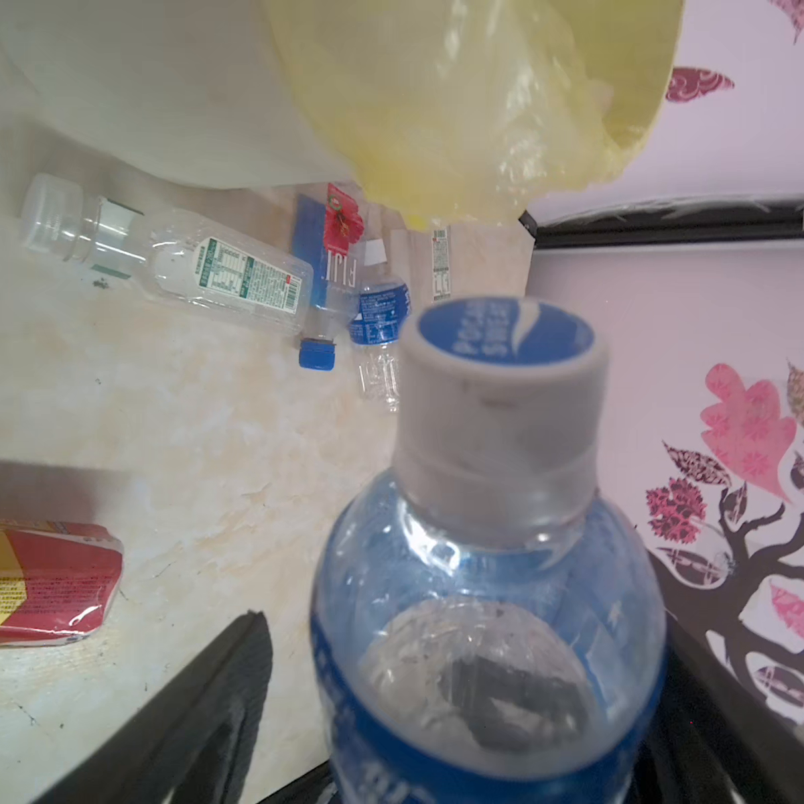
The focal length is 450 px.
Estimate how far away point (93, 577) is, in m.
0.257
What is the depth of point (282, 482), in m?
0.420
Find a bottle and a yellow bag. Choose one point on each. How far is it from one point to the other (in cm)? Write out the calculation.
Bottle: pixel (198, 263), depth ~ 28.4 cm
Yellow bag: pixel (480, 104), depth ~ 11.3 cm
Offset across the image ~ 16.7 cm
Depth offset = 28.4 - 11.3 = 17.1 cm
Distance = sqrt(offset across the image**2 + depth offset**2) = sqrt(16.7**2 + 17.1**2) = 23.9 cm
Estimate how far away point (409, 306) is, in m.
0.444
